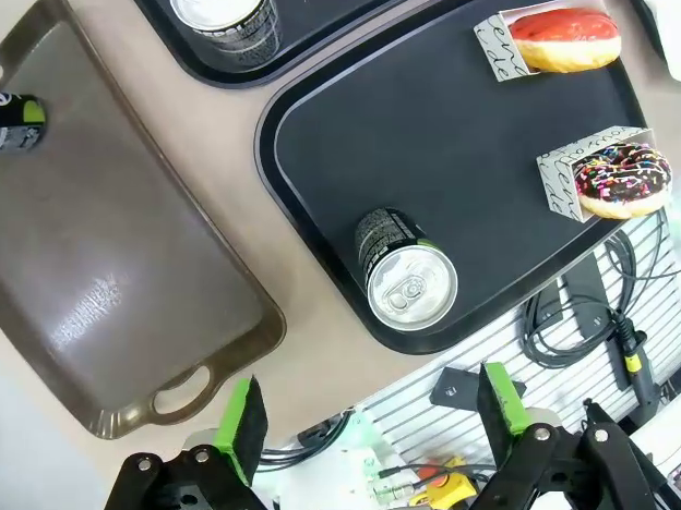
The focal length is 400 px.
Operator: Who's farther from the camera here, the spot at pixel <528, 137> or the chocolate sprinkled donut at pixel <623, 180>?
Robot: the spot at pixel <528, 137>
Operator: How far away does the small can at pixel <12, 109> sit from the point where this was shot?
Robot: roughly 223 mm
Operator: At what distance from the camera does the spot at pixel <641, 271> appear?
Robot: roughly 529 mm
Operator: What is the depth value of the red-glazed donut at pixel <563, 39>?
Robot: roughly 211 mm
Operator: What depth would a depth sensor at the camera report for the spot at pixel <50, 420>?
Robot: roughly 379 mm
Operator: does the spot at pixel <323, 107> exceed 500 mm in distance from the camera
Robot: no
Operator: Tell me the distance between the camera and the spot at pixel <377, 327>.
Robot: roughly 349 mm
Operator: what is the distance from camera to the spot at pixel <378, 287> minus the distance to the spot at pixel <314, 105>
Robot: roughly -74 mm
